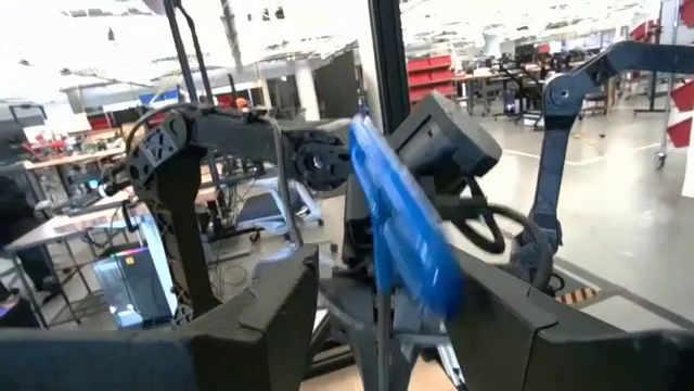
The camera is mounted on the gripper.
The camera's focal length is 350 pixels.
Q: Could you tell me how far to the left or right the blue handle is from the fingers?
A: right: 0.6 centimeters
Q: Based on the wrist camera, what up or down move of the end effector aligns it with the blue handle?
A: up: 1.3 centimeters
